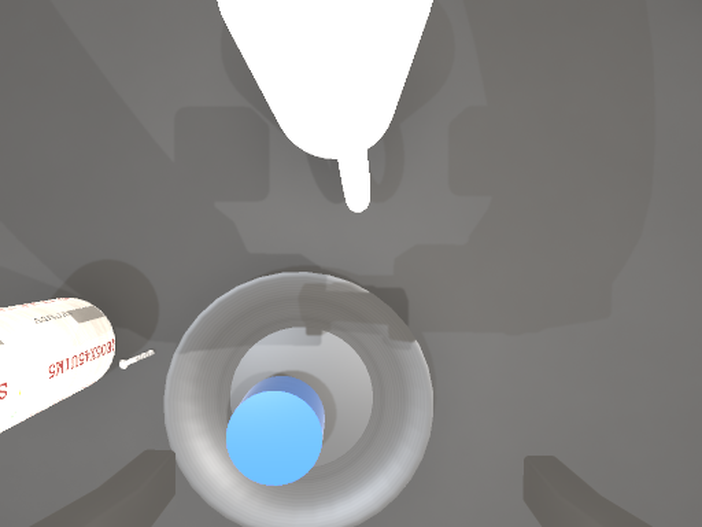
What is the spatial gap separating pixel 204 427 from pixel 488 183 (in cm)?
21.4

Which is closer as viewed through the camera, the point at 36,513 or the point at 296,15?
the point at 296,15

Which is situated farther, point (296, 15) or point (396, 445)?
point (396, 445)

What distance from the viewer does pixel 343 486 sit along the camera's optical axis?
243mm

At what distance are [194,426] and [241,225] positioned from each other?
0.115 m

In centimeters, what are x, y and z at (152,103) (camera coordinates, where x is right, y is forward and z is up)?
(-11.4, 24.5, 9.2)

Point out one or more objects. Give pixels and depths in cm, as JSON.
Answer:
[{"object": "plate", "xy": [324, 354], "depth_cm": 24.7}, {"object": "mug", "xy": [331, 52], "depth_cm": 24.1}, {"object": "cylinder", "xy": [276, 431], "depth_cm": 22.1}, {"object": "bolt", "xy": [126, 362], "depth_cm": 24.6}]

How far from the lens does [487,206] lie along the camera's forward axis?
249 mm

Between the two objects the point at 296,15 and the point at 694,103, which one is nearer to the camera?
the point at 296,15

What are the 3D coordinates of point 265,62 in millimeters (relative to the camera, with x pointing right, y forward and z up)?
(-27, 137, 64)

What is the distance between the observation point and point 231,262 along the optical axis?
0.249 m

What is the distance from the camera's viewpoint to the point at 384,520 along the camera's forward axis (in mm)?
255

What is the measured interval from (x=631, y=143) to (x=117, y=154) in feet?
0.978

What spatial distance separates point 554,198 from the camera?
25.0 centimetres

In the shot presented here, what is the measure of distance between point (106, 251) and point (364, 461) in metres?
0.192

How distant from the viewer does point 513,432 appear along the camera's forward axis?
10.00 inches

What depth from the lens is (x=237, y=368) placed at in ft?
0.809

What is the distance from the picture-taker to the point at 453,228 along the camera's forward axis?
250 millimetres
